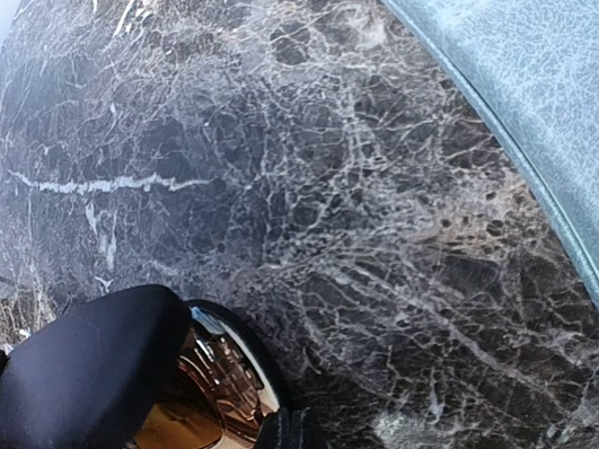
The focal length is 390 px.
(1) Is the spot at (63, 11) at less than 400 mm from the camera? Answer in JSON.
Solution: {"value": true}
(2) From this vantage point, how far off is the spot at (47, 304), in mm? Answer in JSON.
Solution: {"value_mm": 204}
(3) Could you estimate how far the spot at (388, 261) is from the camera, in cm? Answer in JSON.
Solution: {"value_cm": 9.5}
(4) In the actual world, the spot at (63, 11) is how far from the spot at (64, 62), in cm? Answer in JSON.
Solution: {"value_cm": 7.7}
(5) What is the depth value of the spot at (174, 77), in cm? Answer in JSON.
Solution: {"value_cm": 14.9}
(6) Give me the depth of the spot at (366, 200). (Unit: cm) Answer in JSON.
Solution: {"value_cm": 10.0}
